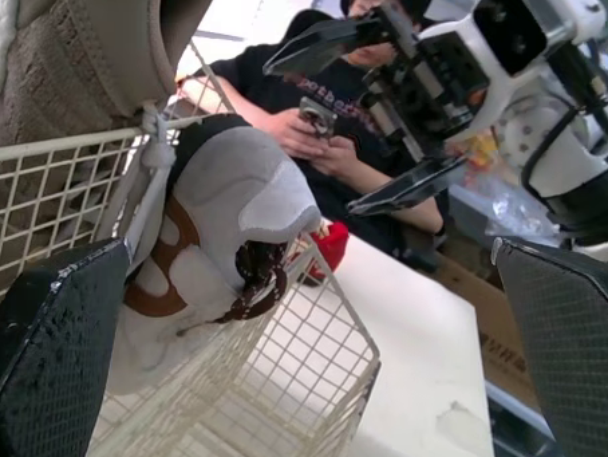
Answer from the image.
- depth reading for the surface at (228, 158): 21 centimetres
- sensor-to-surface at (35, 201) distance: 16 centimetres
- closer one (the surface at (55, 366), the surface at (231, 217)): the surface at (55, 366)
- point-to-point distance the surface at (231, 217)–the surface at (563, 160): 23 centimetres
- sensor-to-surface at (589, 79) distance: 25 centimetres
- the surface at (563, 160) z distance from camera: 33 centimetres
- the surface at (524, 106) z-depth: 33 centimetres
